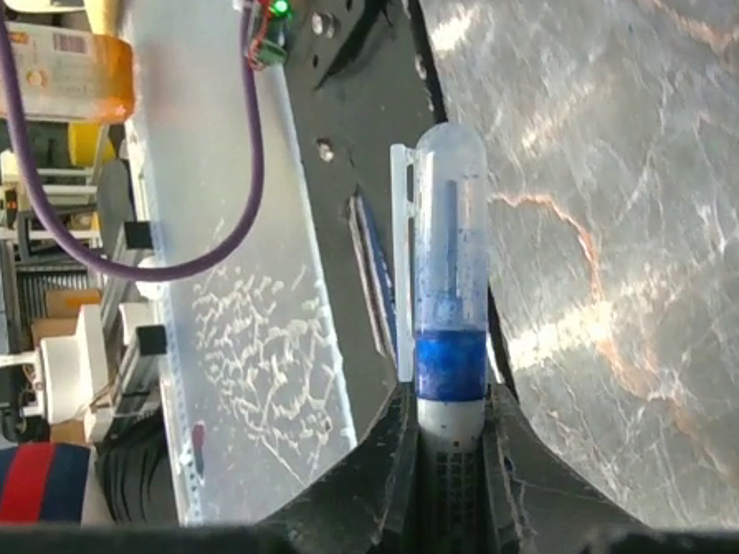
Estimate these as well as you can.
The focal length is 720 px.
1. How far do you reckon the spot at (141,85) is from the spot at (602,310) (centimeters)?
64.7 cm
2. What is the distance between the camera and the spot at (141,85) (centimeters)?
73.7 cm
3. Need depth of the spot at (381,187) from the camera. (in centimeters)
29.7 cm
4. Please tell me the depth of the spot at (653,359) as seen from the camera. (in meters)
0.172 m
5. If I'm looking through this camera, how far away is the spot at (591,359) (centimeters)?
19.3 cm
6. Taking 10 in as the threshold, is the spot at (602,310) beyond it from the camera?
no
